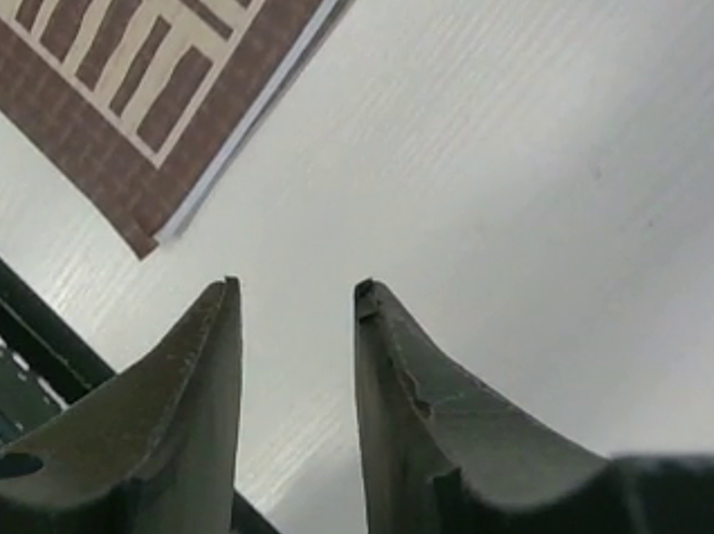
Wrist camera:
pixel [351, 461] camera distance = 42.3 centimetres
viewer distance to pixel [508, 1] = 31.0 centimetres
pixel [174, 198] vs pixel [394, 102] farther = pixel [174, 198]
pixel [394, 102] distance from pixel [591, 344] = 12.2 centimetres
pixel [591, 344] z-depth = 35.1 centimetres
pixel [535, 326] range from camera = 35.7 centimetres
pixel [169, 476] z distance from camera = 7.4 centimetres
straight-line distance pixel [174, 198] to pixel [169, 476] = 33.5 centimetres
